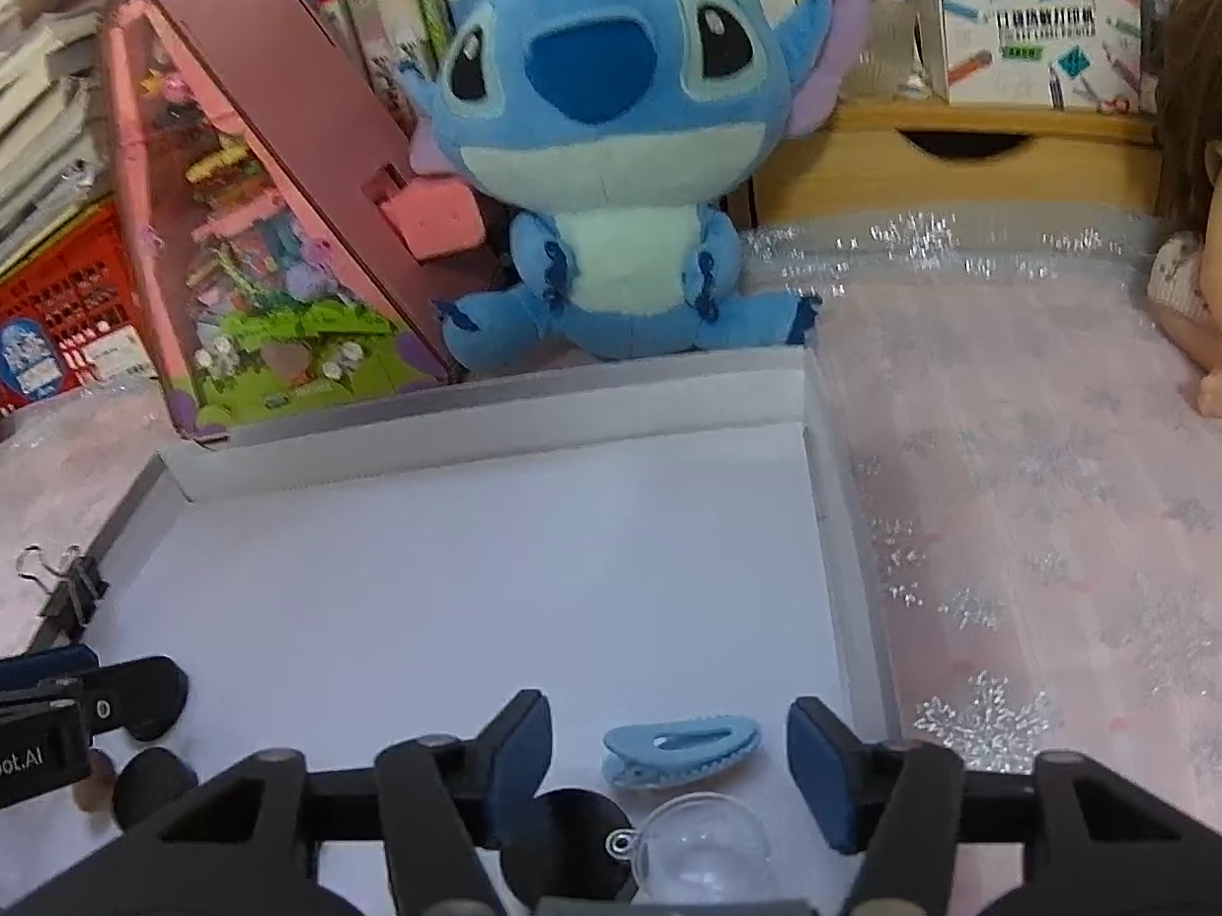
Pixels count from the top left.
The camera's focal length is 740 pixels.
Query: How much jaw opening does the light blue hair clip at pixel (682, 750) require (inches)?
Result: 0.6 inches
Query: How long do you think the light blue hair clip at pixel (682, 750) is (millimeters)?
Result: 40 millimeters
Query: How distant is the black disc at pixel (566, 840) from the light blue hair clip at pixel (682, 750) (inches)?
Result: 1.4 inches
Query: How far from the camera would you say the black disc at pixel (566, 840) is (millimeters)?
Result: 161 millimeters
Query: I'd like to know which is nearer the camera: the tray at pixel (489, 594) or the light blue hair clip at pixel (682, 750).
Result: The light blue hair clip
